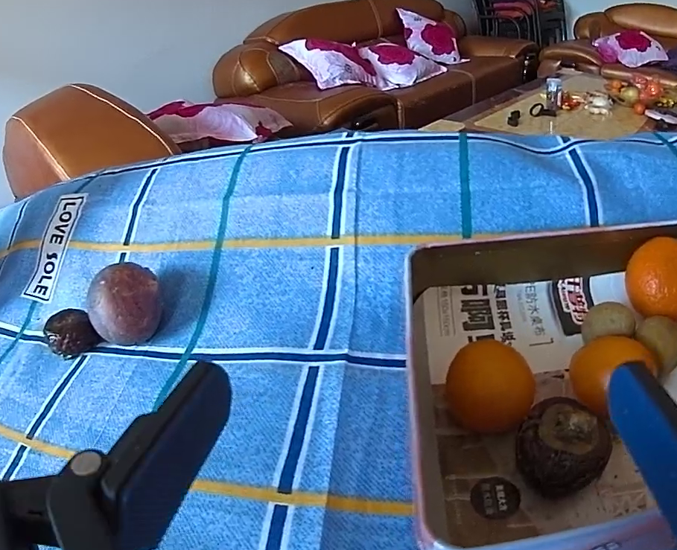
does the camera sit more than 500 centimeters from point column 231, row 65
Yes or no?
no
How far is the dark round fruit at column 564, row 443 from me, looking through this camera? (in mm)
141
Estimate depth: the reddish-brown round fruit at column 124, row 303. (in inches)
9.4
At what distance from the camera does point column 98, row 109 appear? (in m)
0.996
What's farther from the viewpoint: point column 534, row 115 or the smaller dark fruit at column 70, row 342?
point column 534, row 115
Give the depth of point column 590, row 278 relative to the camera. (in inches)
8.8
